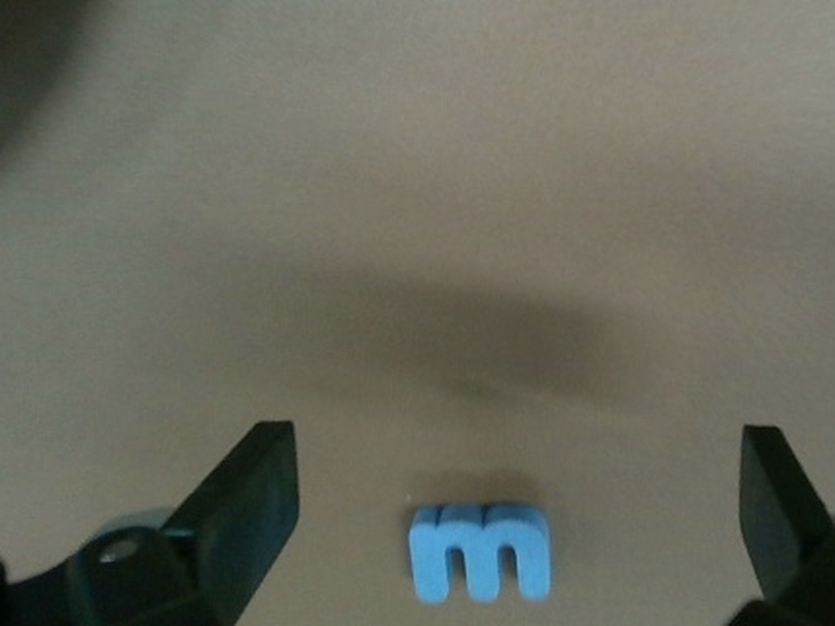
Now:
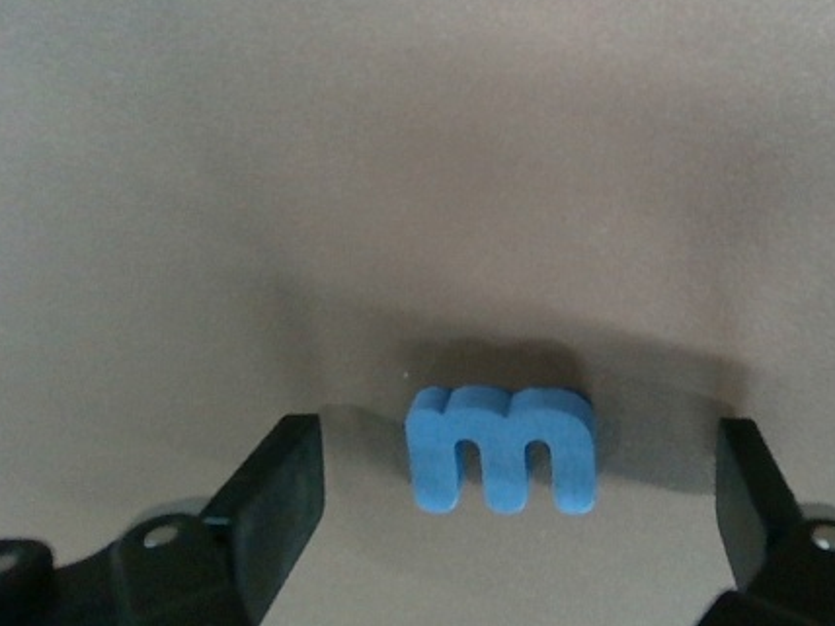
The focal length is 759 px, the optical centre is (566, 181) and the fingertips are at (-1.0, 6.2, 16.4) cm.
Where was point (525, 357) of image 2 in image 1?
[498, 481]
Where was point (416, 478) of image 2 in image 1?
[416, 577]
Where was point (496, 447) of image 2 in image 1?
[475, 551]
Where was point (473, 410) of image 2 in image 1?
[458, 523]
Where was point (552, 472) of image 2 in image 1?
[517, 569]
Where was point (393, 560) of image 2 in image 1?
out of view
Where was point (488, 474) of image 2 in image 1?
[470, 572]
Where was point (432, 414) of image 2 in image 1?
[428, 527]
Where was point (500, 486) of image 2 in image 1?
[479, 581]
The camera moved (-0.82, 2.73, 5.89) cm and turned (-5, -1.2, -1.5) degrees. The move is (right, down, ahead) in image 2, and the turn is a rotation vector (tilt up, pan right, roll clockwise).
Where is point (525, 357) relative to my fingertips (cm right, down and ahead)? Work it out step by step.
Match in image 1: (498, 481)
Lens distortion: small
With the camera's turn undone = (498, 481) rotated by (5, 1.2, 1.5) degrees = (509, 405)
Shift in y = 405 − 357 = 48 px
Pixels from centre = 405 − 181 = 224 px
Depth = (focal length × move down − pixels from centre × move ahead) / shift = (759 × 2.73 − 224 × 5.89) / 48 = (2072.07 − 1319.36) / 48 = 752.71 / 48 = 15.7 cm
Right of the camera = (x − centre x) × depth / focal length = (525 − 566) × 15.7 / 759 = -0.8 cm
Down from the camera = (y − centre y) × depth / focal length = (357 − 181) × 15.7 / 759 = 3.6 cm
From the fingertips = (right, down, depth) − fingertips = (-0.8, 3.6, 15.7) − (-1.0, 6.2, 16.4) = (0.2, -2.6, -0.7) cm
Would closing now pinch that exact spot? no
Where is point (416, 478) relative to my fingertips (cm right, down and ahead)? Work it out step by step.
Match in image 1: (416, 577)
Lens distortion: small, but the parallax is too slight for a reliable depth
Depth by eye ≈ 14.8 cm
Right of the camera = (x − centre x) × depth / focal length = (416 − 566) × 14.8 / 759 = -2.9 cm
Down from the camera = (y − centre y) × depth / focal length = (478 − 181) × 14.8 / 759 = 5.8 cm
From the fingertips = (right, down, depth) − fingertips = (-2.9, 5.8, 14.8) − (-1.0, 6.2, 16.4) = (-1.9, -0.4, -1.6) cm
Would closing now pinch that exact spot? yes
